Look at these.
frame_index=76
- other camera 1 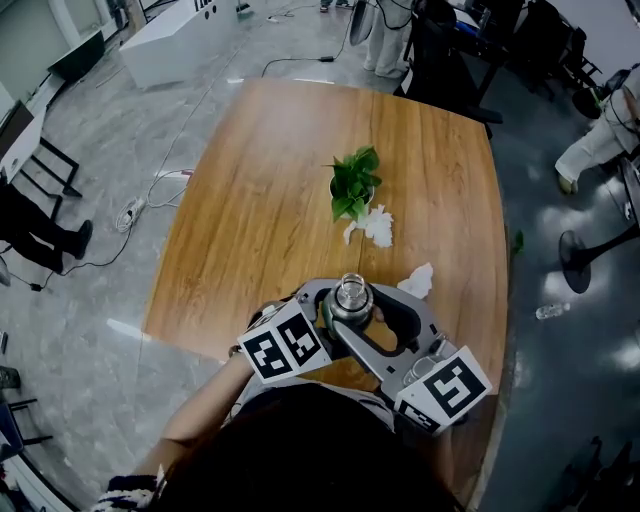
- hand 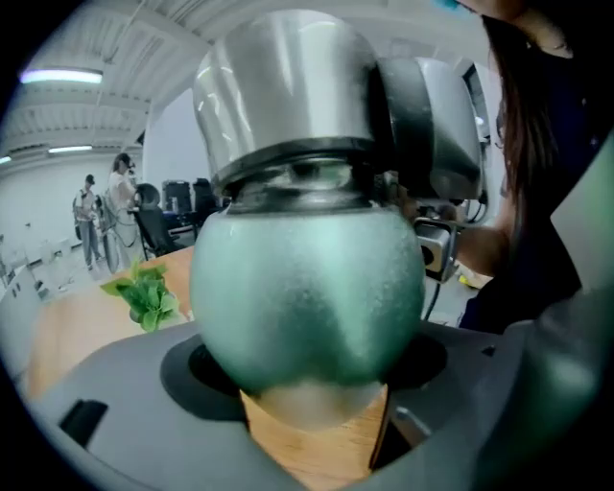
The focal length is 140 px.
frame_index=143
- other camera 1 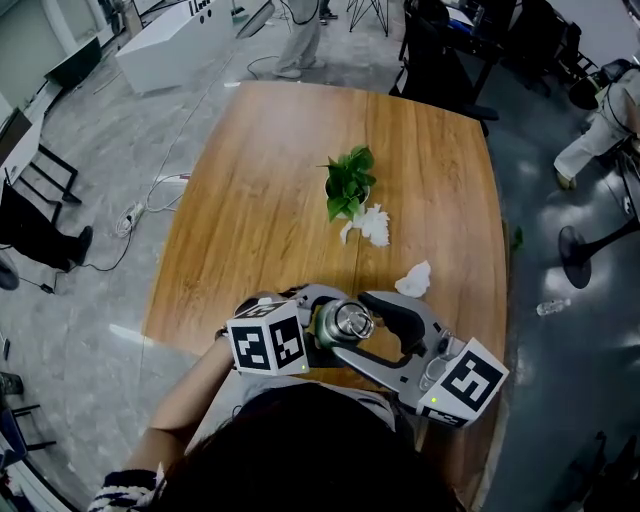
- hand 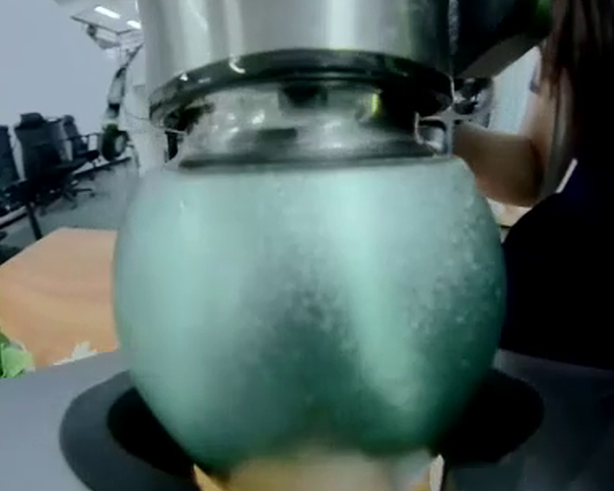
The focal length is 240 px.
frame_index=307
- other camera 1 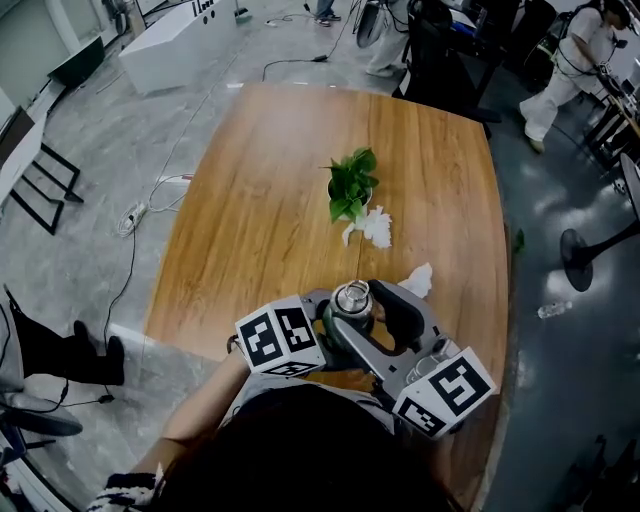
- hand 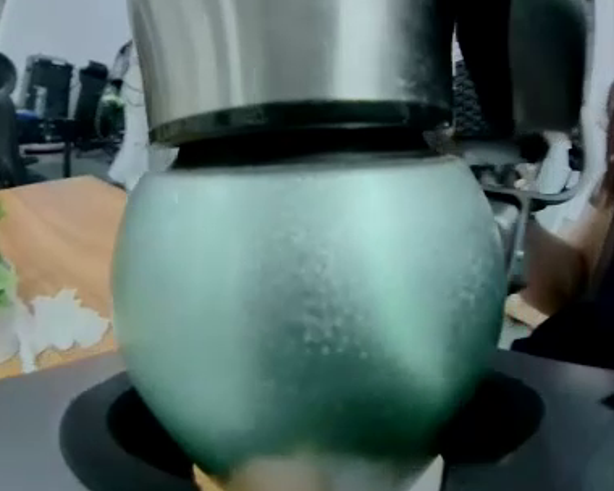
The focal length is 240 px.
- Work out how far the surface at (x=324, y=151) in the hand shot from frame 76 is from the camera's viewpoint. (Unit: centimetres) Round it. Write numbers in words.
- Four centimetres.
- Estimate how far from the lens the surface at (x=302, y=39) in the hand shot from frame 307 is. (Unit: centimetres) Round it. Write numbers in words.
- Three centimetres.
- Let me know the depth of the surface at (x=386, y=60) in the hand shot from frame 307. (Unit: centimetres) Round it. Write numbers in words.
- Four centimetres.
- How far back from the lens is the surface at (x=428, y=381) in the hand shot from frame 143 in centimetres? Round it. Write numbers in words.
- Four centimetres.
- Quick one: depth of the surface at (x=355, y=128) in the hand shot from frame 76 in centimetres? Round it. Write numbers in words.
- Four centimetres.
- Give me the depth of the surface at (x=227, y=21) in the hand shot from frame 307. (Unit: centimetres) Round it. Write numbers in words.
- Three centimetres.
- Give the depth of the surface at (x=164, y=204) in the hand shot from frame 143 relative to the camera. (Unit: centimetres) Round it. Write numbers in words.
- Four centimetres.
